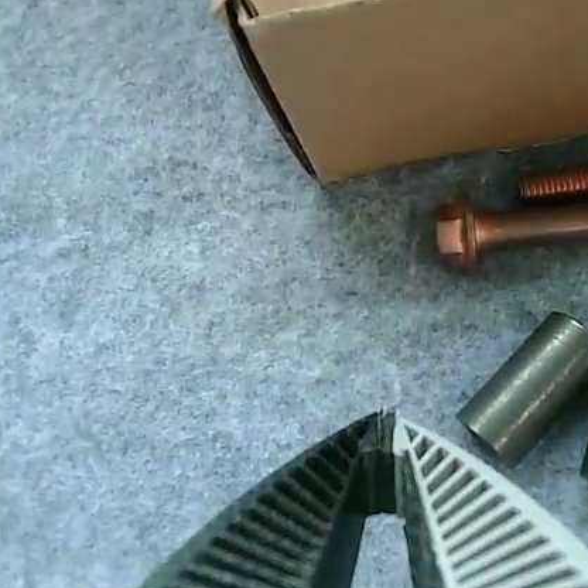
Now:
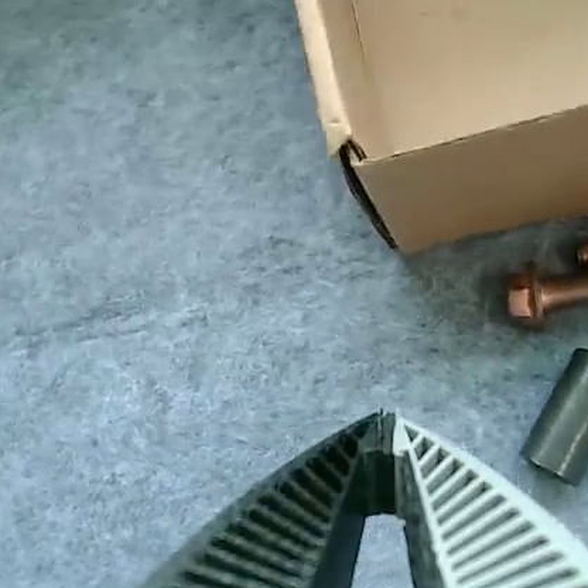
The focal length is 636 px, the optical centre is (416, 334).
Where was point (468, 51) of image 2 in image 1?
out of view
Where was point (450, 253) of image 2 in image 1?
[377, 186]
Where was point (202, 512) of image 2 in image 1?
[62, 475]
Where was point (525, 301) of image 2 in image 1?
[456, 235]
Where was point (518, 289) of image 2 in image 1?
[448, 220]
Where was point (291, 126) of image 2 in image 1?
[200, 35]
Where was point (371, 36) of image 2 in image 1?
out of view
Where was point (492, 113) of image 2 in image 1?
hidden
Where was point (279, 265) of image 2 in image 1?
[178, 190]
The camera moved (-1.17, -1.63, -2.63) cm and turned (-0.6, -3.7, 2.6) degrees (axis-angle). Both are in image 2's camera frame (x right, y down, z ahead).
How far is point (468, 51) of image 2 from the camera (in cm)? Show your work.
In image 1: out of view, so can't triangulate
Depth ~ 21.0 cm
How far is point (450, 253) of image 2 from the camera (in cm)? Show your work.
In image 1: (377, 186)
Lens distortion: small
Without the rotation = (377, 186) rotated by (0.6, 3.7, -2.6) degrees = (411, 180)
Parallax in y = 180 - 253 = -73 px
Pixels from centre = 180 - 334 = -154 px
Depth = (focal length * move down - pixels from centre * move ahead) / parallax = (636 * (-1.63) - (-154) * (-2.63)) / (-73) = (-1036.68 - 405.02) / (-73) = -1441.7 / (-73) = 19.7 cm
